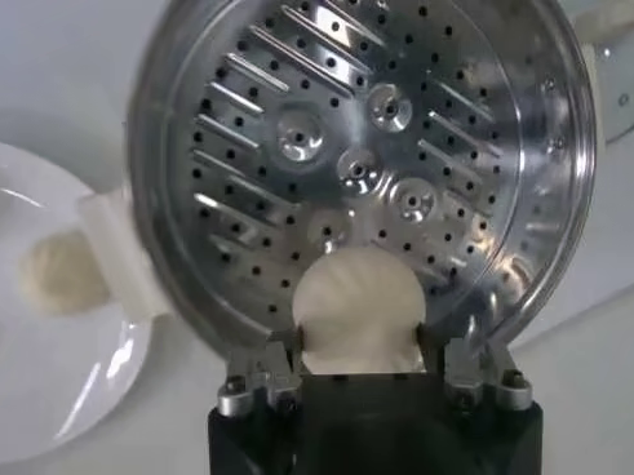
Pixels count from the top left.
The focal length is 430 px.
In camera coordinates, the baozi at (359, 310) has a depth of 227 millimeters.
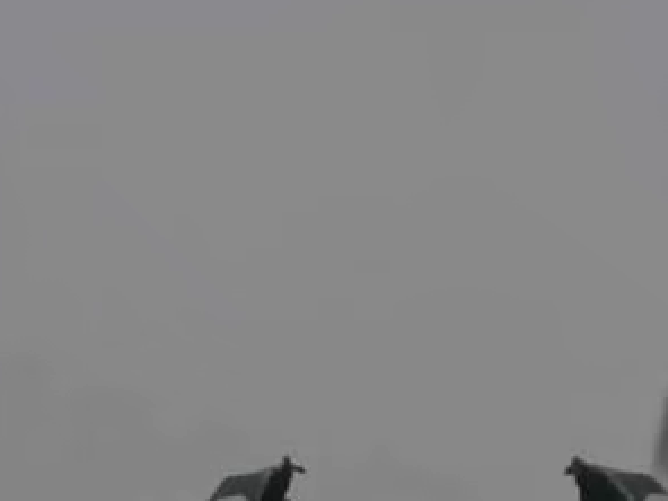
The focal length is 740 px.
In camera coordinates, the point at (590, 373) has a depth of 552 millimeters.
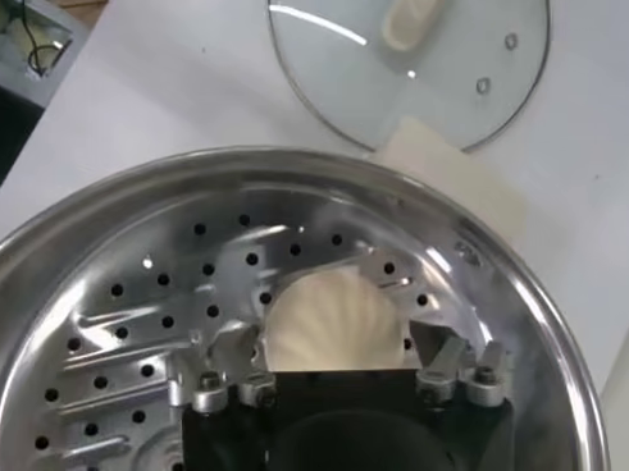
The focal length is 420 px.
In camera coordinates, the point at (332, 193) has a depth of 253 millimeters.
